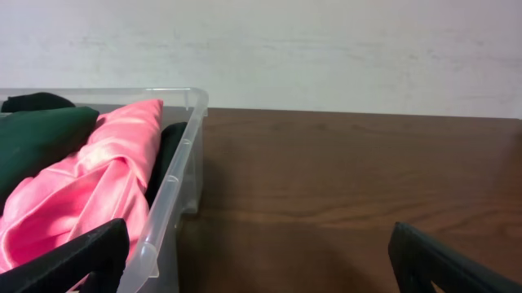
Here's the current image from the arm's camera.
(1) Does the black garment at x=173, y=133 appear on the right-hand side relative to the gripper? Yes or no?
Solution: No.
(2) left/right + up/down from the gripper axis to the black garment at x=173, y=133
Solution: 8.9 centimeters to the left and 3.1 centimeters down.
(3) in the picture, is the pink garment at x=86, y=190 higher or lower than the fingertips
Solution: Higher.
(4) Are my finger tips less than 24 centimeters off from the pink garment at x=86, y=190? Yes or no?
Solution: Yes.
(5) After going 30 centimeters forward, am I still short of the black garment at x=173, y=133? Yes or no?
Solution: No.
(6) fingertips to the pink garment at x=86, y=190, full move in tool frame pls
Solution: 11.7 centimeters to the left, 3.1 centimeters down and 7.6 centimeters forward.
